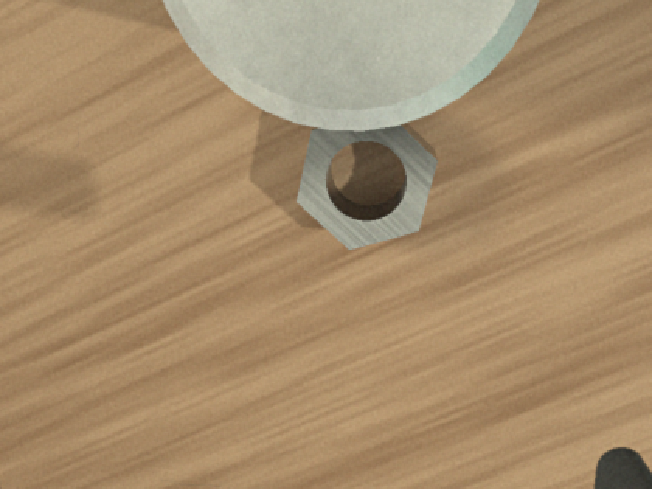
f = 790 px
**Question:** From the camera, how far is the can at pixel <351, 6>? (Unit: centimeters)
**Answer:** Around 12.7 centimeters.

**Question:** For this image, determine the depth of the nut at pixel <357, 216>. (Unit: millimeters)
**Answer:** Around 246 millimeters.

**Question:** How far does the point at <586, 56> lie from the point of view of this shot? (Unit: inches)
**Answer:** Around 9.5 inches.

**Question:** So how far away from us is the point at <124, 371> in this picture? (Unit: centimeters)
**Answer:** Around 28.7 centimeters.

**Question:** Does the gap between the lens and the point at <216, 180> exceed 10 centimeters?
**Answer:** Yes.

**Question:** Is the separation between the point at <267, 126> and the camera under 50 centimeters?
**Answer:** Yes.

